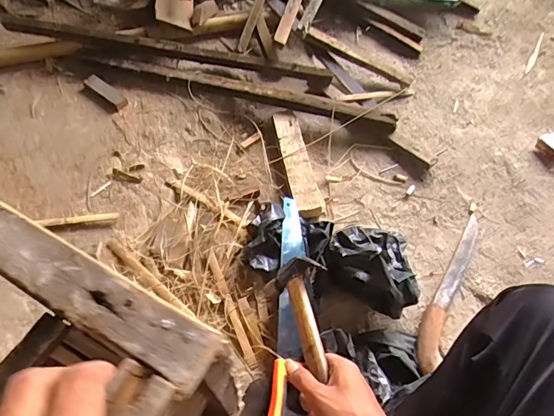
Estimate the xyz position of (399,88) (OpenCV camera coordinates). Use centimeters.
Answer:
(30.2, -29.3, 108.1)

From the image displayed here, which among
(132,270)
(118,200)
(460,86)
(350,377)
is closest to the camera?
(350,377)

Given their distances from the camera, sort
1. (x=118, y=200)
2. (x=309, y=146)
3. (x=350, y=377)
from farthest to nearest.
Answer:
1. (x=309, y=146)
2. (x=118, y=200)
3. (x=350, y=377)

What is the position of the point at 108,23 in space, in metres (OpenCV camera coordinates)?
(-0.434, -0.475, 1.134)

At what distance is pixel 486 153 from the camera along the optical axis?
1.019 meters

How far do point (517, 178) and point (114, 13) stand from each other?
105.3cm

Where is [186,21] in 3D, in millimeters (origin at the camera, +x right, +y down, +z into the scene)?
(-214, -438, 1035)

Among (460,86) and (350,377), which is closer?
(350,377)

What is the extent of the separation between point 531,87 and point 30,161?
3.877 ft

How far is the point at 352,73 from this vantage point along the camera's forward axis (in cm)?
110.7

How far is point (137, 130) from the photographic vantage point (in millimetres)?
947

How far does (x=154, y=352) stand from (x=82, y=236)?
0.644 meters

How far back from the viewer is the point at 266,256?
0.800 meters

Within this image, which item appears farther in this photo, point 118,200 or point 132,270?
point 118,200

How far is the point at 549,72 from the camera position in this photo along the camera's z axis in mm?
1133

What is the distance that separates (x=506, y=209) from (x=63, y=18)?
116.0 cm

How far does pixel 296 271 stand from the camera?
1.926 ft

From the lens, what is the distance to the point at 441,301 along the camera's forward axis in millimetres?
812

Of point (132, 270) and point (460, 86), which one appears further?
point (460, 86)

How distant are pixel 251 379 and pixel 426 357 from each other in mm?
300

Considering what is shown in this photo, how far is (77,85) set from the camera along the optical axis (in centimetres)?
101.0

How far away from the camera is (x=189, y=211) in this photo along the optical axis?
0.860m

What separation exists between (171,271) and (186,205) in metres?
0.145
